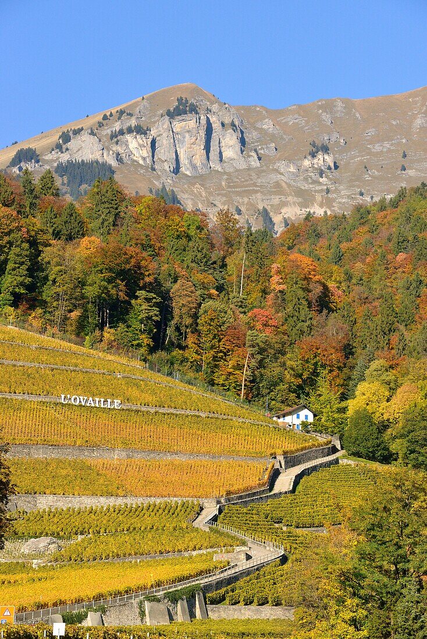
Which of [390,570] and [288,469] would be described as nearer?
[390,570]

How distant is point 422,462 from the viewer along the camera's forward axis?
253 ft

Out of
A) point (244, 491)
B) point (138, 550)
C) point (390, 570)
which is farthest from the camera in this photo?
point (244, 491)

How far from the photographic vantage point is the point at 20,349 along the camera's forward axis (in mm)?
77500

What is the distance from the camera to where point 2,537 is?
119 ft

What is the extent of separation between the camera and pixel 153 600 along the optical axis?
42000mm

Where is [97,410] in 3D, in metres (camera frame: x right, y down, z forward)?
(-8.85, 6.99, 72.50)

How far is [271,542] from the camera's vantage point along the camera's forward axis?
5466cm

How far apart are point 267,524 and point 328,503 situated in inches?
255

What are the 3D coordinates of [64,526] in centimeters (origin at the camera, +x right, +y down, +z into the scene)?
(-862, 1199, 5509)

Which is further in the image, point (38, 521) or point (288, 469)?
point (288, 469)

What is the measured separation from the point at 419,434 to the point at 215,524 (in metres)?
26.2

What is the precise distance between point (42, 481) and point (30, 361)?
679 inches

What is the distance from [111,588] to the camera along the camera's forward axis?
1671 inches

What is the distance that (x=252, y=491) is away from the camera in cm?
6544

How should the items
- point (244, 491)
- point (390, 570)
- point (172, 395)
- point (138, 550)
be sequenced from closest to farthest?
point (390, 570)
point (138, 550)
point (244, 491)
point (172, 395)

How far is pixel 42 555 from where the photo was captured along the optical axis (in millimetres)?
50156

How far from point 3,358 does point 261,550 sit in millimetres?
31019

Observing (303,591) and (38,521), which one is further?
(38,521)

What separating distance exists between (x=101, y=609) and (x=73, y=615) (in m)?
1.82

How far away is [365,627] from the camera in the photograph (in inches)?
1489

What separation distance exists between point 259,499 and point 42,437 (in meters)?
15.7

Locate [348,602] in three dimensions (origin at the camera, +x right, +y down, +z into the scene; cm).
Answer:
(528, 1108, 3712)
